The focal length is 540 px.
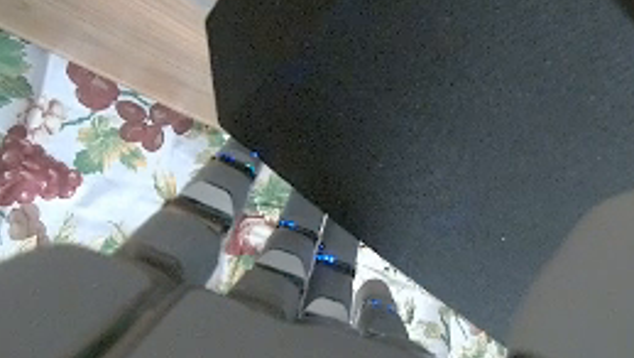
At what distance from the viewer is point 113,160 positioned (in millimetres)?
674

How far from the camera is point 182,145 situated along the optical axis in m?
0.708

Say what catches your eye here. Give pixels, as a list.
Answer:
- album (432,87)

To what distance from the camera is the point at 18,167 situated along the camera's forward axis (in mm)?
632

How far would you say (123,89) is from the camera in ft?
2.285

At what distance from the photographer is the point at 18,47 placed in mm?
666

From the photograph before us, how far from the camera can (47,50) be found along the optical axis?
67.2 cm

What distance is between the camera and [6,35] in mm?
666

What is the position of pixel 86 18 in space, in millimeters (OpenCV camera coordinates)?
(-205, -137, 574)

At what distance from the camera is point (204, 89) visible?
63.9 cm

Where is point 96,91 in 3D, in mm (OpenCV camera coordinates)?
(-235, -88, 683)
